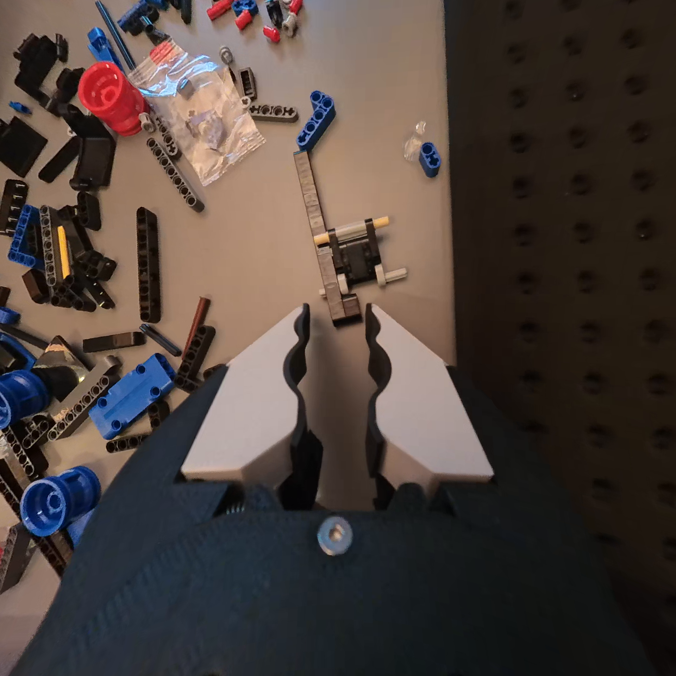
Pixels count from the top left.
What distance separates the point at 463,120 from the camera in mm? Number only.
139
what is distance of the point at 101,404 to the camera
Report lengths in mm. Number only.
171
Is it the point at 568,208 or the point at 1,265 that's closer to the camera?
point at 568,208
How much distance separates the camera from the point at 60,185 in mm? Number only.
194
